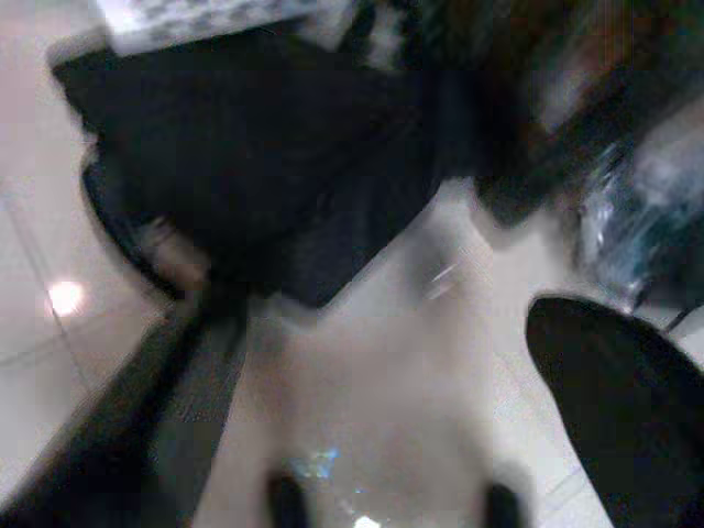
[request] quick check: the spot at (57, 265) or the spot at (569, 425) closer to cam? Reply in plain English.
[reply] The spot at (569, 425) is nearer.
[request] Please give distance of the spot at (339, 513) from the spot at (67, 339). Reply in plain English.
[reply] Close to 0.473 m.
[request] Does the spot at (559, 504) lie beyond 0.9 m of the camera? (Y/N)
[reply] N
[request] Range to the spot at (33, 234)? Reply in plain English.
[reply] Its depth is about 0.674 m.
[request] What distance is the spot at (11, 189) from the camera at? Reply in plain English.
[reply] The depth is 0.674 m.
